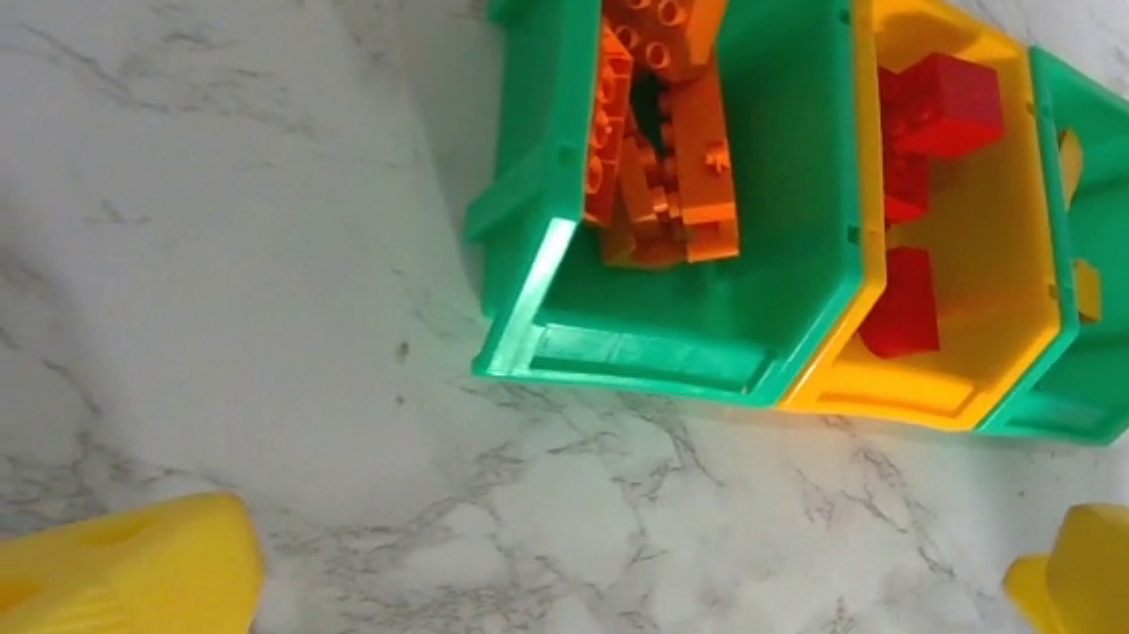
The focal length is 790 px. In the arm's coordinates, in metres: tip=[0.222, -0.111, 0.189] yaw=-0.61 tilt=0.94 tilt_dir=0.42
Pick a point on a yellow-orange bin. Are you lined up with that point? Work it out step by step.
Yellow-orange bin: pixel (984, 229)
Where the gripper would land, going straight down: (317, 505)
Error right in the image ≈ 0.269 m
Error up in the image ≈ 0.125 m
Image right, in the arm's axes = (cos(yaw), sin(yaw)) = (cos(-0.61), sin(-0.61)) = (0.820, -0.573)
Image up, in the arm's axes = (-sin(yaw), cos(yaw)) = (0.573, 0.820)
Move = error right · image right + error up · image up = 0.269 · (0.820, -0.573) + 0.125 · (0.573, 0.820) = (0.292, -0.052) m
Goal = tip + move = (0.222, -0.111) + (0.292, -0.052) = (0.514, -0.163) m
Length of the move = √(0.292² + (-0.052)²) = 0.297 m
Lined up (within 0.02 m)? 0.297 ≥ 0.02, so no
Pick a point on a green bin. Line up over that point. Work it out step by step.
Green bin: pixel (1105, 370)
Where the gripper would land, going straight down: (317, 505)
Error right in the image ≈ 0.389 m
Error up in the image ≈ 0.072 m
Image right, in the arm's axes = (cos(yaw), sin(yaw)) = (cos(-0.61), sin(-0.61)) = (0.820, -0.573)
Image up, in the arm's axes = (-sin(yaw), cos(yaw)) = (0.573, 0.820)
Move = error right · image right + error up · image up = 0.389 · (0.820, -0.573) + 0.072 · (0.573, 0.820) = (0.360, -0.164) m
Goal = tip + move = (0.222, -0.111) + (0.360, -0.164) = (0.582, -0.275) m
Length of the move = √(0.360² + (-0.164)²) = 0.396 m
Lined up to begin with (within 0.02 m)? 0.396 ≥ 0.02, so no
